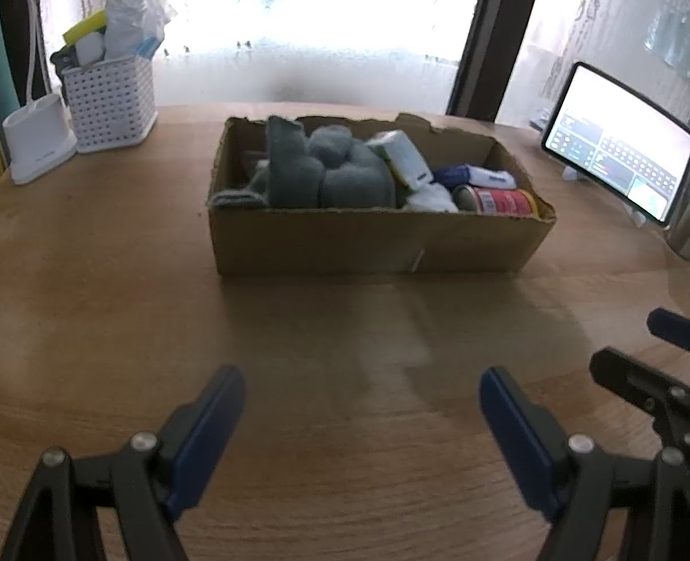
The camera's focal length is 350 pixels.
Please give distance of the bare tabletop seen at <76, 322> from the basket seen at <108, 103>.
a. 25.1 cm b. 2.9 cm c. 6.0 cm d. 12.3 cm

a

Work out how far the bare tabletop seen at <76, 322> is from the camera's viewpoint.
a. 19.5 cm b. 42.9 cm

a

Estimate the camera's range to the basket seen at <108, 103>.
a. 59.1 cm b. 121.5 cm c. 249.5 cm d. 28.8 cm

d

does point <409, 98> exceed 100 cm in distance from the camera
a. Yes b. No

b

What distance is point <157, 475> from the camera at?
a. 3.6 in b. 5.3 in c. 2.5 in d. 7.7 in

c

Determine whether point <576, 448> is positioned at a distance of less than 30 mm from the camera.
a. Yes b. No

b

